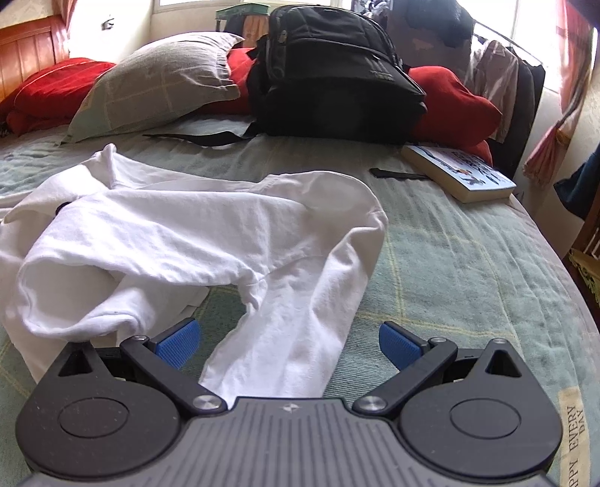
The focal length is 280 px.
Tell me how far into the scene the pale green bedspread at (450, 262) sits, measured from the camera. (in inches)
Around 11.3 inches
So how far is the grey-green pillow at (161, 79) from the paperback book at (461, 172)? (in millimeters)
Around 657 millimeters
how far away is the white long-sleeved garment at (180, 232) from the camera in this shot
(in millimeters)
Around 174 millimeters
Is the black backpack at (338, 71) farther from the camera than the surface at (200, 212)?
Yes
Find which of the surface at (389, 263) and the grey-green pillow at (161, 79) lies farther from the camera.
The grey-green pillow at (161, 79)
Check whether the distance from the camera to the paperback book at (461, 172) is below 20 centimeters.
No
